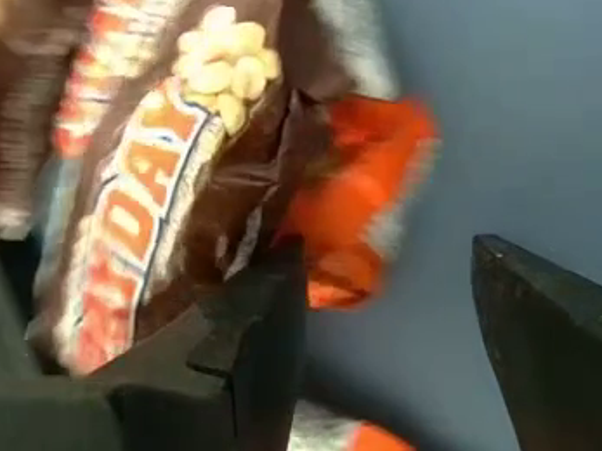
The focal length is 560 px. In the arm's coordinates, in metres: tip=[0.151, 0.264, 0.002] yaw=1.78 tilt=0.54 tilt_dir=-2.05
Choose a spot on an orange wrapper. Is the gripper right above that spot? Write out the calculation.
Orange wrapper: pixel (346, 209)
Where the gripper would land: (389, 270)
Offset right in the image ≈ -0.004 m
Offset up in the image ≈ 0.013 m
Image right, in the arm's axes = (cos(yaw), sin(yaw)) = (cos(1.78), sin(1.78)) = (-0.208, 0.978)
Image up, in the arm's axes = (-sin(yaw), cos(yaw)) = (-0.978, -0.208)
Move = offset right · image right + offset up · image up = -0.004 · (-0.208, 0.978) + 0.013 · (-0.978, -0.208) = (-0.012, -0.007) m
Target = tip + move = (0.151, 0.264) + (-0.012, -0.007) = (0.139, 0.257) m
Distance to move = √((-0.012)² + (-0.007)²) = 0.014 m
Lined up (within 0.02 m)? 0.014 < 0.02, so yes
